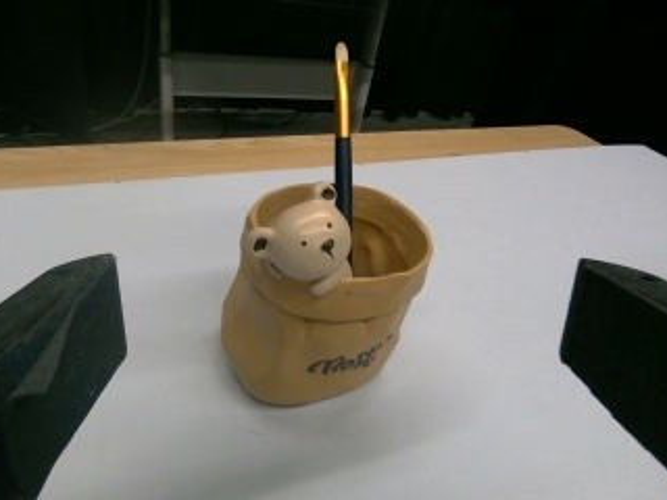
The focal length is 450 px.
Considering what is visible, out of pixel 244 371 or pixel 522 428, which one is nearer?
pixel 244 371

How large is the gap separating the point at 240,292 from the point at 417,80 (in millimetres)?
2320

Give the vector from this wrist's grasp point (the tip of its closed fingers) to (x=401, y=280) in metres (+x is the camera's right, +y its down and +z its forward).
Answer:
(0.025, 0.004, 0.059)

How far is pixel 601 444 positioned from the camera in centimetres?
22.4

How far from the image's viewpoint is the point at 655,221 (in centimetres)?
42.3

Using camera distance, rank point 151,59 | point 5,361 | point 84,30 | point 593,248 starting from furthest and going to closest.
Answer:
1. point 151,59
2. point 84,30
3. point 593,248
4. point 5,361

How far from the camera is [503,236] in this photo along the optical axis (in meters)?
0.355

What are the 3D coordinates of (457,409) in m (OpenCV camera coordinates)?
(0.059, 0.076, 0.222)

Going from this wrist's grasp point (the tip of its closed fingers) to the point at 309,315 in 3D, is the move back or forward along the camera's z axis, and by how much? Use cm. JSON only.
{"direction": "forward", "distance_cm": 5.2}

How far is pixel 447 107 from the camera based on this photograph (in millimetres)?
2501

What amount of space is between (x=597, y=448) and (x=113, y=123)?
1811mm

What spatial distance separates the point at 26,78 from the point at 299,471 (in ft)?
5.230

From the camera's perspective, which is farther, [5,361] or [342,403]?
[342,403]

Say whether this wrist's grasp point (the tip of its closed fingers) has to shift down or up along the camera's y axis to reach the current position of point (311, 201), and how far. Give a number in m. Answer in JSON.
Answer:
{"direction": "up", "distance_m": 0.024}

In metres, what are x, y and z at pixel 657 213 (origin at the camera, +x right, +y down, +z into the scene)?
(0.295, -0.033, 0.437)

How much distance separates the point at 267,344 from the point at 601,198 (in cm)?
38.6

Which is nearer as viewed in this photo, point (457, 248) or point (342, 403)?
point (342, 403)

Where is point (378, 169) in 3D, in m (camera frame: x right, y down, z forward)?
(0.038, -0.070, 0.400)

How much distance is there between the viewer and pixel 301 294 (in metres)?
0.160

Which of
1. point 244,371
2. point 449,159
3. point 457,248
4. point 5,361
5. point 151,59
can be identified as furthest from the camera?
point 151,59

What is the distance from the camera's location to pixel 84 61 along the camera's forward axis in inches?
51.23

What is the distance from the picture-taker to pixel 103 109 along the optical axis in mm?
1584

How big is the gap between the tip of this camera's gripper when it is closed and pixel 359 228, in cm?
11.0

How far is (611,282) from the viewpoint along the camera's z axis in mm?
82

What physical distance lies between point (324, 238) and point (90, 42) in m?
1.629

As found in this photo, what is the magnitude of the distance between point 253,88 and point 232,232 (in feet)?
4.822

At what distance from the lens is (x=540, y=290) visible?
310mm
